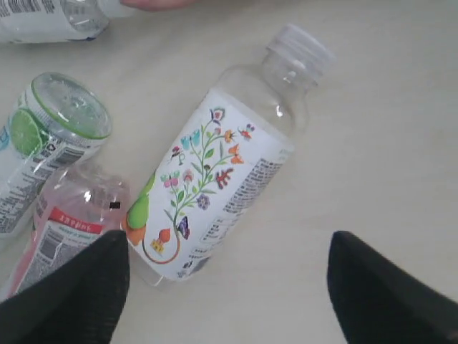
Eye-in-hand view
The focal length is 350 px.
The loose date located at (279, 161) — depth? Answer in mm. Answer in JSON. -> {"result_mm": null}
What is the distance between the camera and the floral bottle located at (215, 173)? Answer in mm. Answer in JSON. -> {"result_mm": 207}
